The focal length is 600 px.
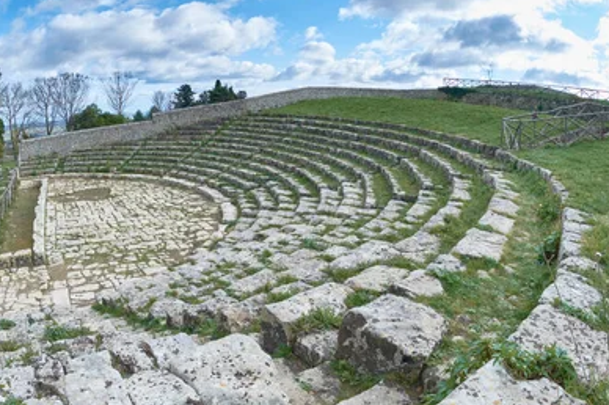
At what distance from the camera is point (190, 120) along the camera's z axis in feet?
103

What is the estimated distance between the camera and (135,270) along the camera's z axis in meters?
12.6

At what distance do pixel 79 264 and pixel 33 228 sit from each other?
433cm

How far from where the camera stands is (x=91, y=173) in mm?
26421

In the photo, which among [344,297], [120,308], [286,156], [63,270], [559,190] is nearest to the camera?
[344,297]

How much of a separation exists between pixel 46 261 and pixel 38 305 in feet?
9.35

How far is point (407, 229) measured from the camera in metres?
10.5

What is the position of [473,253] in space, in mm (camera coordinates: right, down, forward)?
(2012, 617, 7287)

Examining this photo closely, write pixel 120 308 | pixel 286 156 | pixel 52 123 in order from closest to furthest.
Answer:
pixel 120 308, pixel 286 156, pixel 52 123

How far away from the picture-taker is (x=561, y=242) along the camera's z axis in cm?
724

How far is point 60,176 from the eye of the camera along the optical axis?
26491 mm

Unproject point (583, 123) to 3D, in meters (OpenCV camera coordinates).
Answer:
(8.00, -2.25, 17.97)

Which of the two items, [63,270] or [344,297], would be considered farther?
[63,270]

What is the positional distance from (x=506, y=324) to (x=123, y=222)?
13.6 meters

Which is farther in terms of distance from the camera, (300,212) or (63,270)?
(300,212)

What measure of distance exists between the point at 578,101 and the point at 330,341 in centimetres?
2262

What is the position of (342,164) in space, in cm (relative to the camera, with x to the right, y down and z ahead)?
(120, -120, 1931)

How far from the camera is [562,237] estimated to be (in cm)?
734

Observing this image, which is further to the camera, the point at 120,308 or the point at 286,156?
the point at 286,156

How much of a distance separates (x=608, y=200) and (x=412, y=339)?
6988mm

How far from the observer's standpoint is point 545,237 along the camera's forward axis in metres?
8.34

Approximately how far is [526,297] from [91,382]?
441 cm

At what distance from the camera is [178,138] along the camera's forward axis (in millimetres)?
29322
